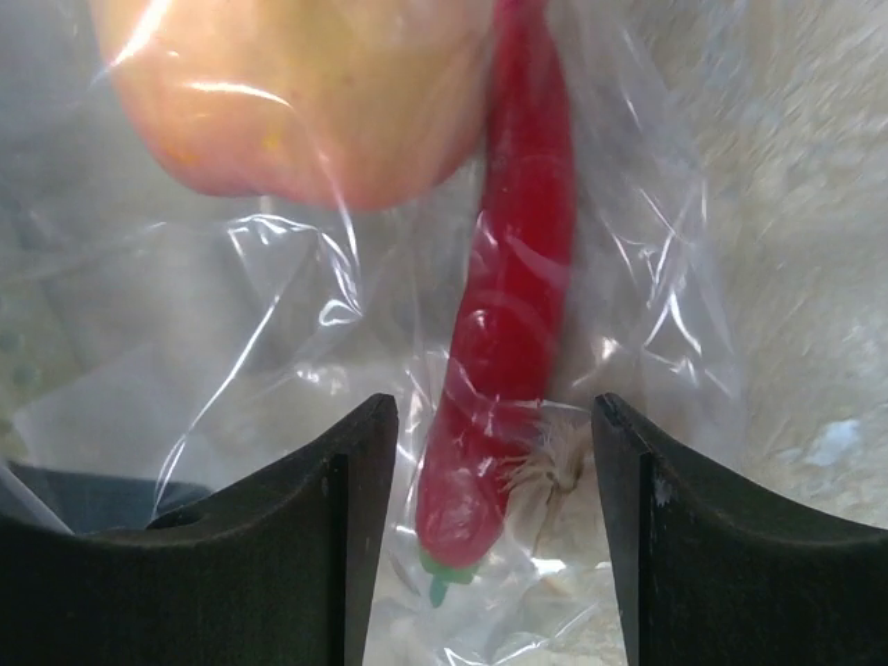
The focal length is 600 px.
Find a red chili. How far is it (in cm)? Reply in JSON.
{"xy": [482, 433], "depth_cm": 16.8}
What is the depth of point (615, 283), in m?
0.159
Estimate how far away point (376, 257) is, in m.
0.179
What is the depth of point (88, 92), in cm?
20.2
